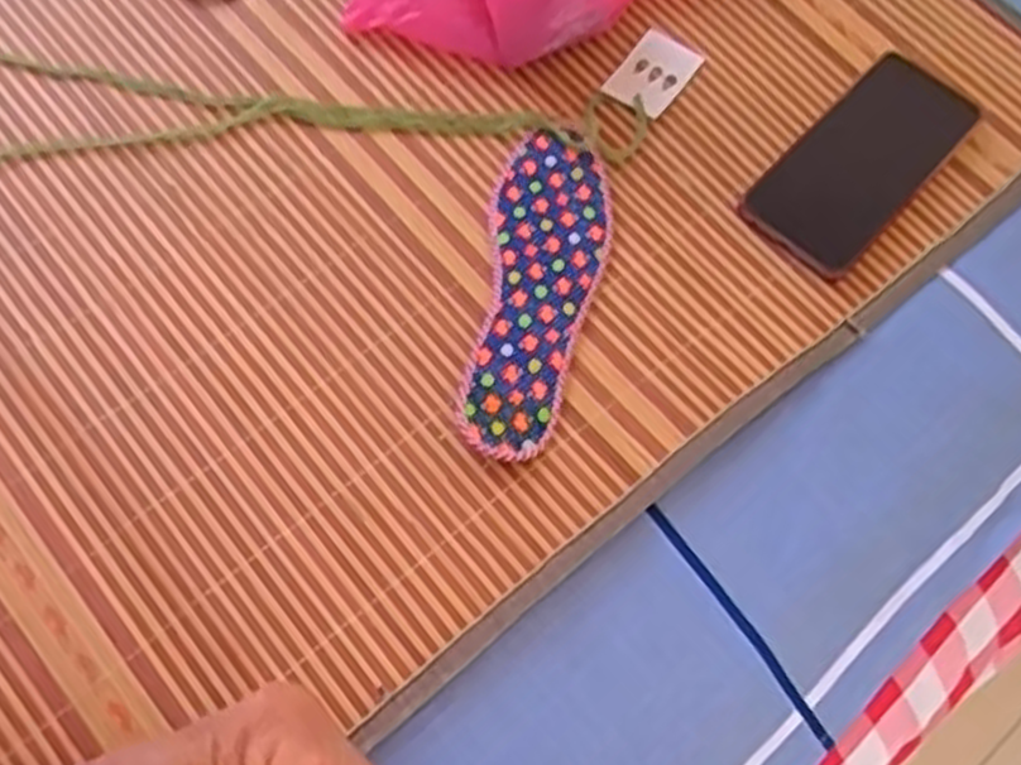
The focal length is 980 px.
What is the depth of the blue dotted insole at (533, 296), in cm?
56.3
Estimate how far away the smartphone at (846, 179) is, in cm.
61.0
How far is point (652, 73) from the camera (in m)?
0.632
